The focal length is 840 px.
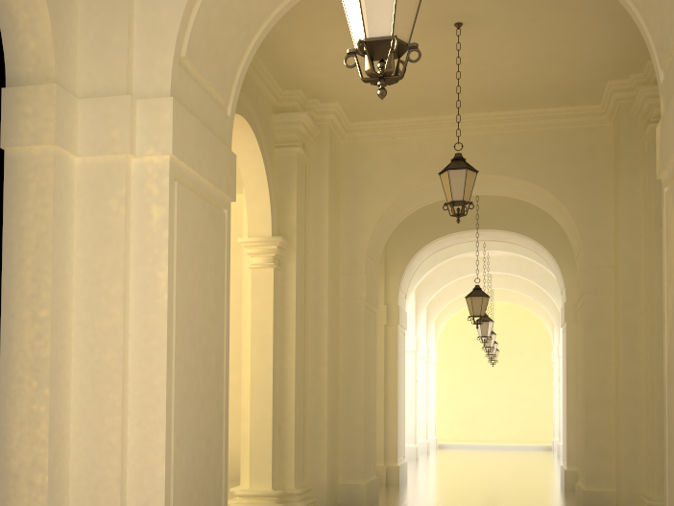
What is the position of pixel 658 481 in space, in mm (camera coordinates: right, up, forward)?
(4422, -3134, 11393)

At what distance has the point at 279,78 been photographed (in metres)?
12.9

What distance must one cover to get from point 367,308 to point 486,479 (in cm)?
720

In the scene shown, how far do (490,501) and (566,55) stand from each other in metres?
7.81

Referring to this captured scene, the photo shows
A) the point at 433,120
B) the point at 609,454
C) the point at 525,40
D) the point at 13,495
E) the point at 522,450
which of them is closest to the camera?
the point at 13,495

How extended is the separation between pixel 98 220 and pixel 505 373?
116ft

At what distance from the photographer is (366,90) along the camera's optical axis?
44.1 ft

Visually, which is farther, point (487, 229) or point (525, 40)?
point (487, 229)

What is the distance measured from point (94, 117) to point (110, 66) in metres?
0.40

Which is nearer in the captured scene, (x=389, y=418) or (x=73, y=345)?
(x=73, y=345)

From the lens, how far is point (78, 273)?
20.2 feet

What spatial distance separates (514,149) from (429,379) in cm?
2170

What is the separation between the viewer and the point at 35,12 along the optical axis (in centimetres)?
611

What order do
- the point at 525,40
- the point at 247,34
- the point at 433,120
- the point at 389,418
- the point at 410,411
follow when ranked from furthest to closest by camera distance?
1. the point at 410,411
2. the point at 389,418
3. the point at 433,120
4. the point at 525,40
5. the point at 247,34

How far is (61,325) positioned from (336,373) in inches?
334

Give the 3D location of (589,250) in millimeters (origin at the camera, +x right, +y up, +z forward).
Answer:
(4070, 23, 13885)

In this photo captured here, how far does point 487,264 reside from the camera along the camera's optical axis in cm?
2771

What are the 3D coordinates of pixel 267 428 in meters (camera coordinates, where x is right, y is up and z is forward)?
(-1.03, -2.60, 12.25)

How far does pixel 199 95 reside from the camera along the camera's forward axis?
22.7 ft

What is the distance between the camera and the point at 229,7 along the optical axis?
278 inches

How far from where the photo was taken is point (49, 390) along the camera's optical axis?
5723 millimetres

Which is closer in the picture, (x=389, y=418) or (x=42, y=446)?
(x=42, y=446)

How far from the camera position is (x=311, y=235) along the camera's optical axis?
45.3ft
